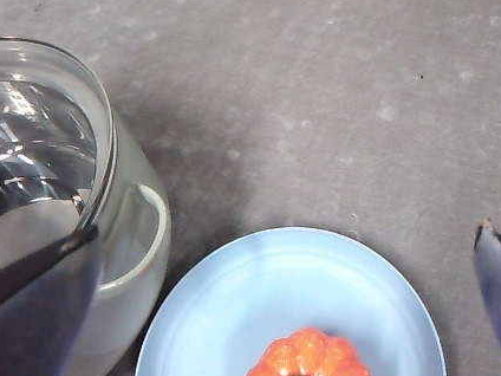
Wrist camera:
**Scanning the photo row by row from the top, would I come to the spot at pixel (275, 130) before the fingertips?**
yes

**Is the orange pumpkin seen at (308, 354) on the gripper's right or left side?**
right

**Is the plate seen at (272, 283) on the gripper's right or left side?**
left

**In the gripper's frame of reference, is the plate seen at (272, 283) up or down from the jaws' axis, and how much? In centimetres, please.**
17 cm down

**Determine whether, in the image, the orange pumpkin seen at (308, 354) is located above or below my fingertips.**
below

